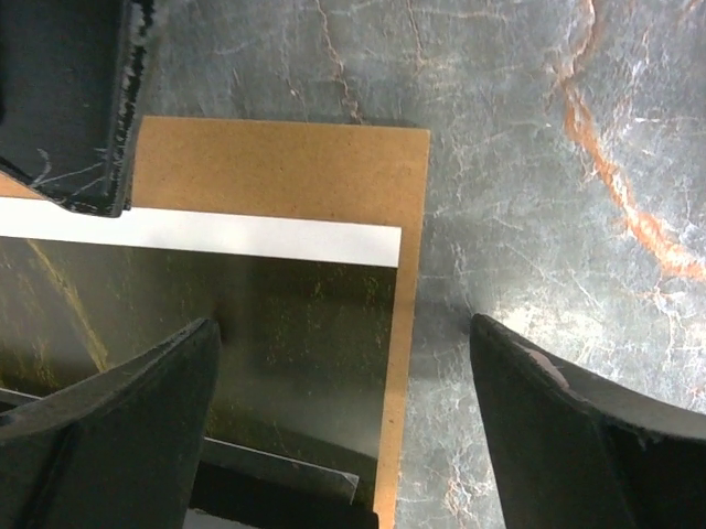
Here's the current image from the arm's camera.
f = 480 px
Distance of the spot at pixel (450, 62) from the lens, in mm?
Somewhere near 130 mm.
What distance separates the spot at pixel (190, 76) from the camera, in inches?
The spot at pixel (190, 76) sits about 5.3 in away.
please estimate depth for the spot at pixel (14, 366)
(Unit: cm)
Depth: 15.9 cm.
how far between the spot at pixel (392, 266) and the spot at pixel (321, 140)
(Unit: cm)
roughly 4.3 cm
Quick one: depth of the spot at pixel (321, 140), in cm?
Depth: 13.6 cm.
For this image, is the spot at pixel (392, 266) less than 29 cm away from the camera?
yep
